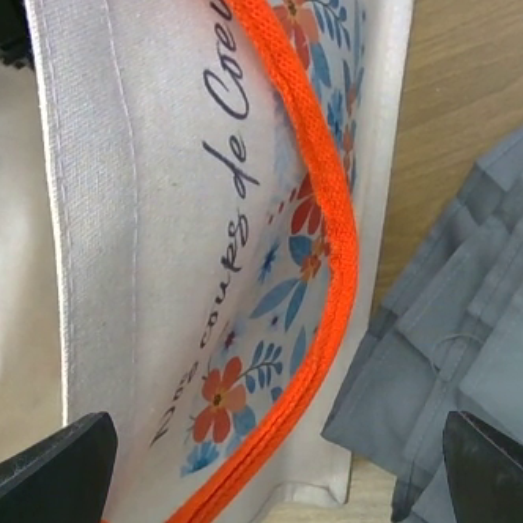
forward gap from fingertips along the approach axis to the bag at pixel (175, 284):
5.0 cm
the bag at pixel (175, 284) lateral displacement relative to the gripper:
left: 3.0 cm
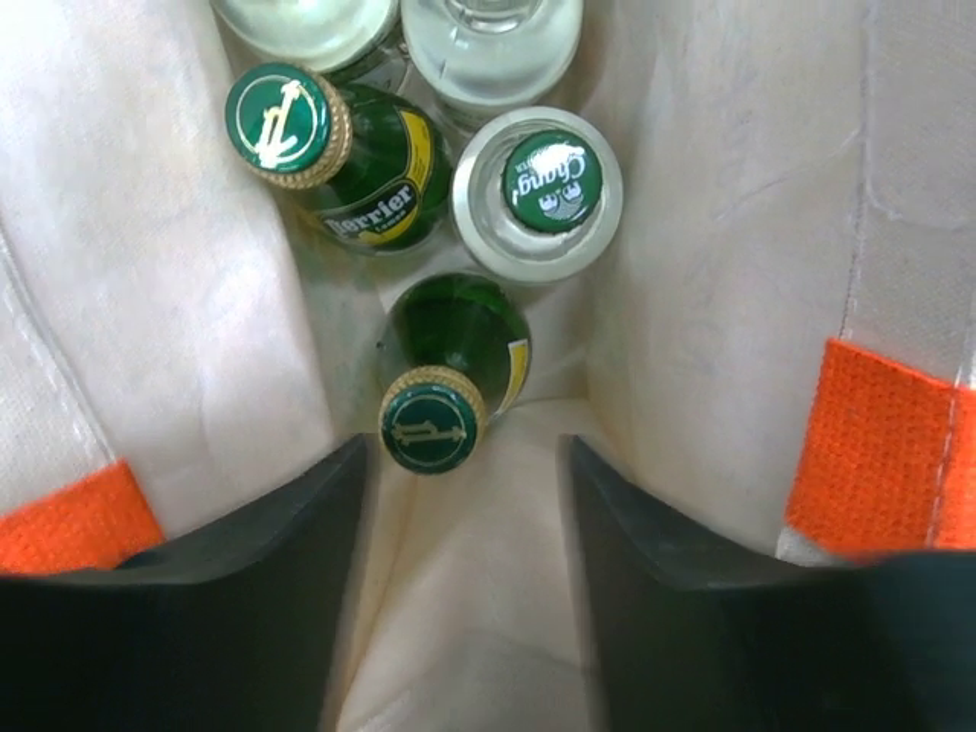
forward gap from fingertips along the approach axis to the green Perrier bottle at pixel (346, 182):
8.0 cm
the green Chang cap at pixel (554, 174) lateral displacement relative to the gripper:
right: 2.3 cm
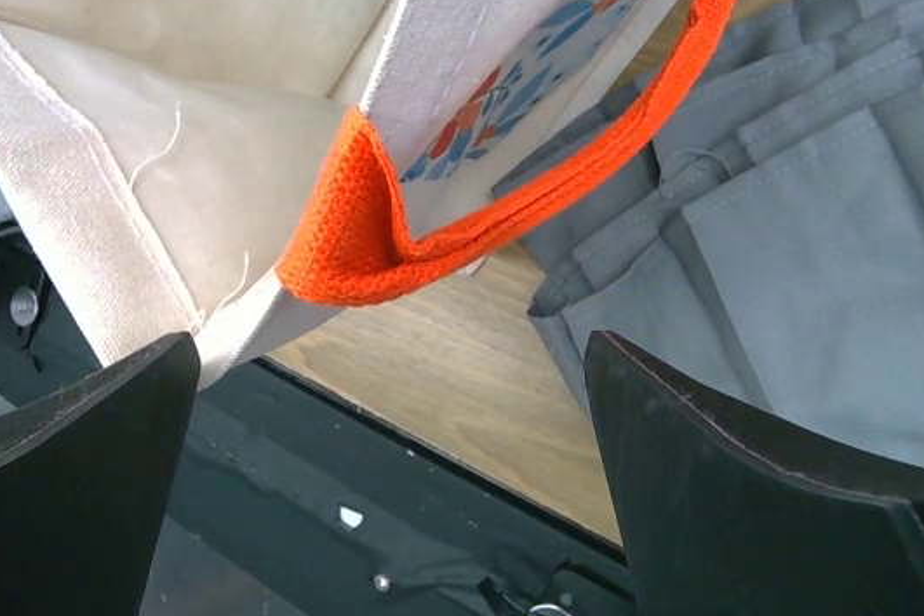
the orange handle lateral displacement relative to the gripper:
left: 0.5 cm
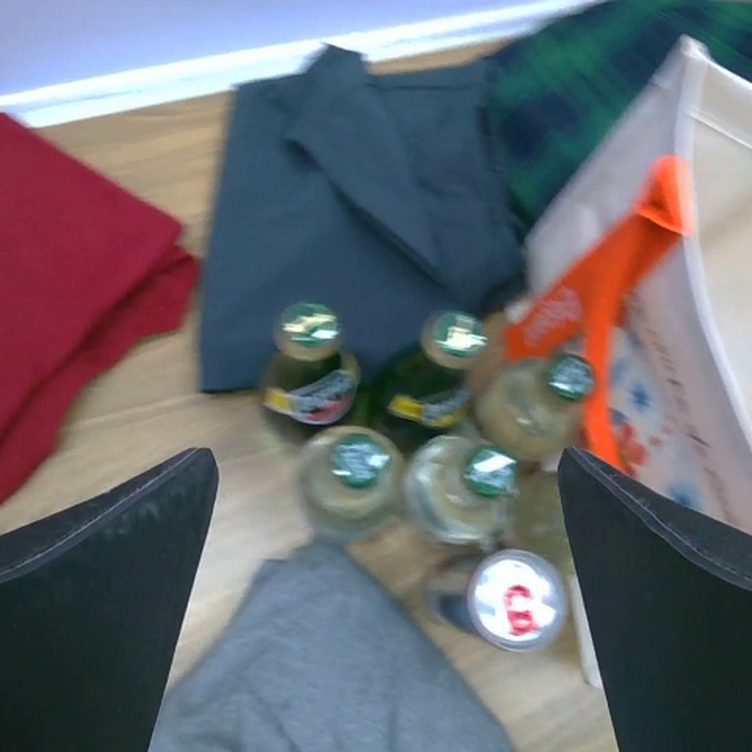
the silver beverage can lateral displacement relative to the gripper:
right: 5.7 cm
